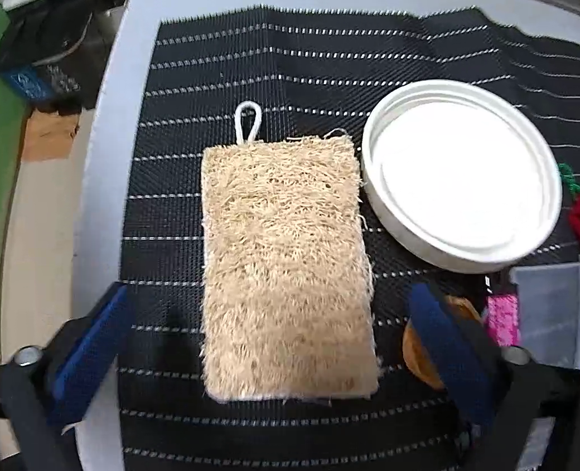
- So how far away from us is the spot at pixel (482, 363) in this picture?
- 7.2 centimeters
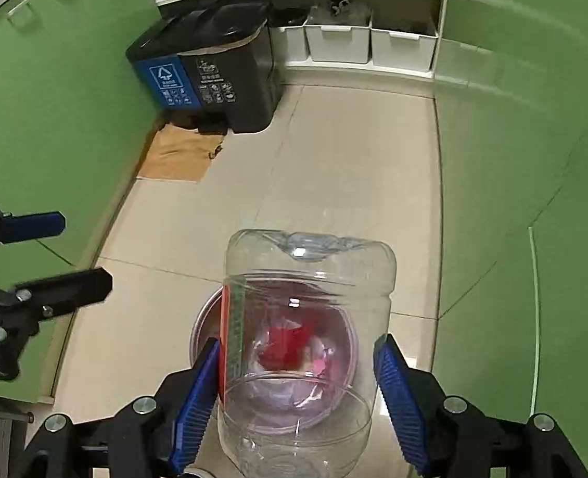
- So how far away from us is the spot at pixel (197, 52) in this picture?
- 70.0 centimeters
